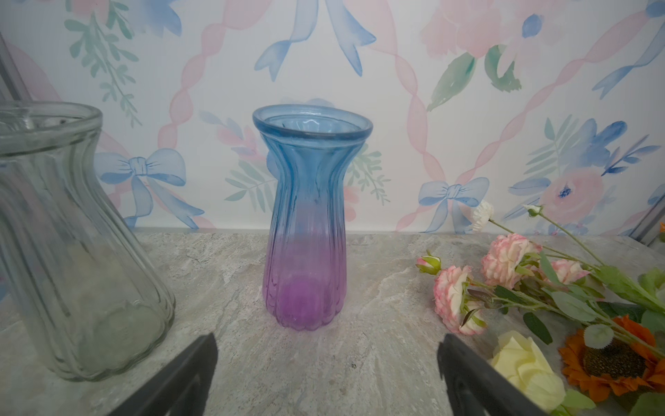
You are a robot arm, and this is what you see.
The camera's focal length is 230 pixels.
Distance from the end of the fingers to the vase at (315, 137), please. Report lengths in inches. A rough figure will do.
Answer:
5
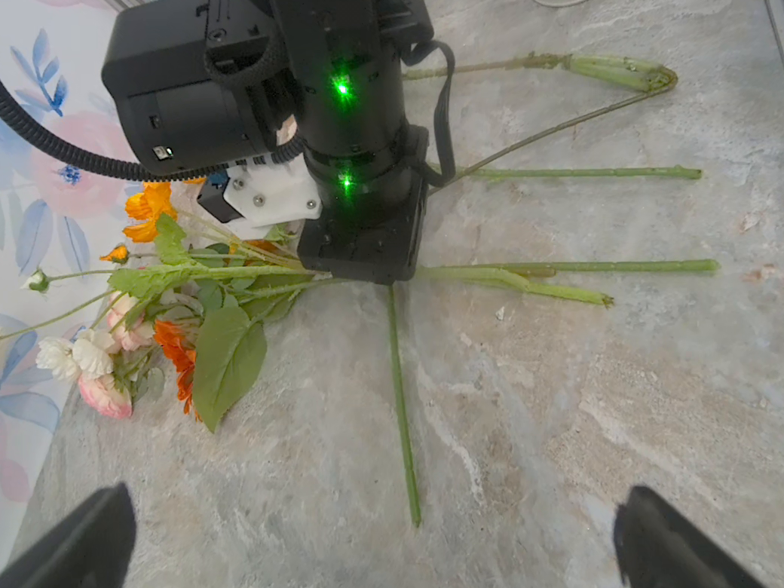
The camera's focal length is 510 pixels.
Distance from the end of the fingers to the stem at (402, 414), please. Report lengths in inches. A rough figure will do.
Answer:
11
